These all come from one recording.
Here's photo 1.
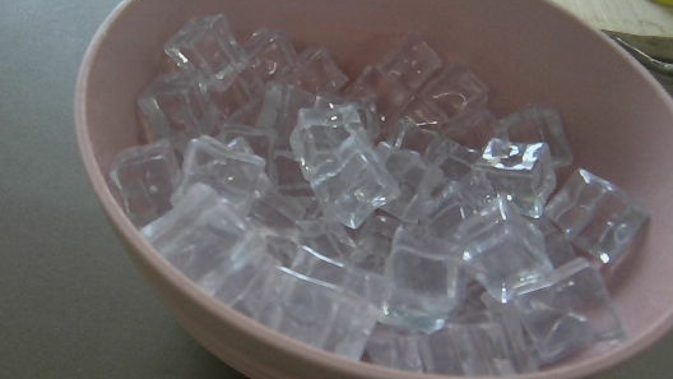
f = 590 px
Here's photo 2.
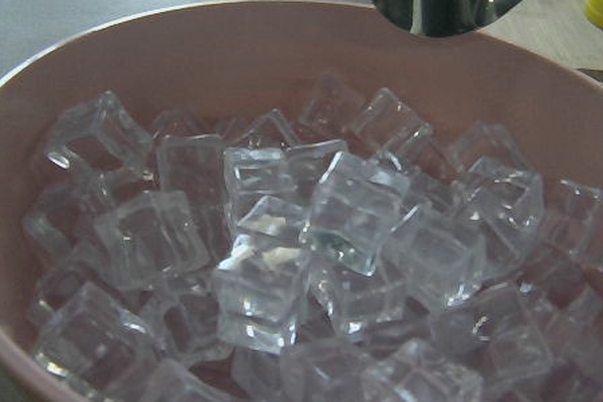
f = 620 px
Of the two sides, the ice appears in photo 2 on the left.
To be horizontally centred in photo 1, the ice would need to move left.
